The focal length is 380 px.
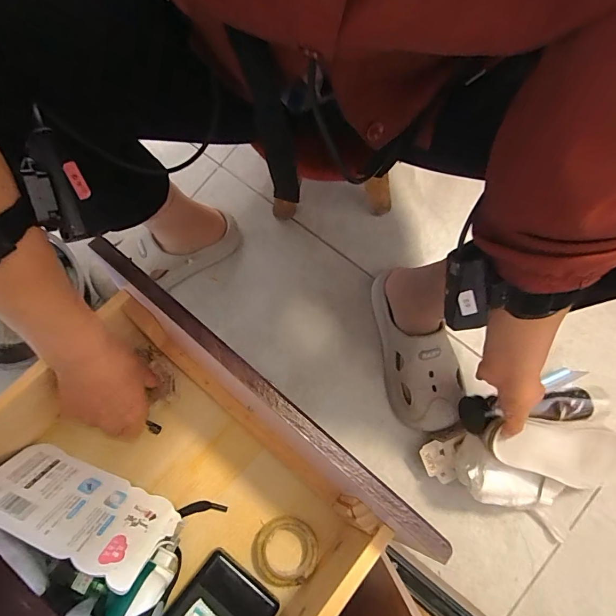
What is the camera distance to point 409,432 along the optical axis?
569mm

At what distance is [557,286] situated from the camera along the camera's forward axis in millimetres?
306

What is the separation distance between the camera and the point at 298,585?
331mm

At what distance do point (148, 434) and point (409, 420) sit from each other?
1.162 feet

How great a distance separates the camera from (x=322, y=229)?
2.163 ft

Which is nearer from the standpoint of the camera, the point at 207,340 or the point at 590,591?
the point at 207,340

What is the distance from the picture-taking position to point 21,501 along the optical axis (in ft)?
1.00

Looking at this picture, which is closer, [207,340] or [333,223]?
[207,340]

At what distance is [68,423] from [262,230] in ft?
1.37

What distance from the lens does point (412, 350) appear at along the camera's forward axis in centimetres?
53.9

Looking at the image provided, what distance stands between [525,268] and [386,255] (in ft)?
1.16

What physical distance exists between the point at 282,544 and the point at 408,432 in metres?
0.28

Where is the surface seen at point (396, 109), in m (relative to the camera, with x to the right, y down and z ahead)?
(0.071, -0.161, 0.346)

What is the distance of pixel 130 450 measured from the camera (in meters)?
0.38

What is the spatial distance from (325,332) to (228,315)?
16.2 cm

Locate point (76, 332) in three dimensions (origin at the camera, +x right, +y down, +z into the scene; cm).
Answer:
(-17.7, 2.0, 27.8)

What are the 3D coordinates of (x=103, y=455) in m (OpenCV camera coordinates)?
(-0.217, 0.156, 0.373)

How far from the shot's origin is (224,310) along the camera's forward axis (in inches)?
24.82

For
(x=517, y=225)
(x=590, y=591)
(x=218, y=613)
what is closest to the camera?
(x=517, y=225)

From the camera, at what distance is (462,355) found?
60.9 cm

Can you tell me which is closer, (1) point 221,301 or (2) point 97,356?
(2) point 97,356

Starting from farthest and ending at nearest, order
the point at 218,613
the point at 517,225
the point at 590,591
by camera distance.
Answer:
the point at 590,591
the point at 218,613
the point at 517,225

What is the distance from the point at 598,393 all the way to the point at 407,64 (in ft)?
1.51
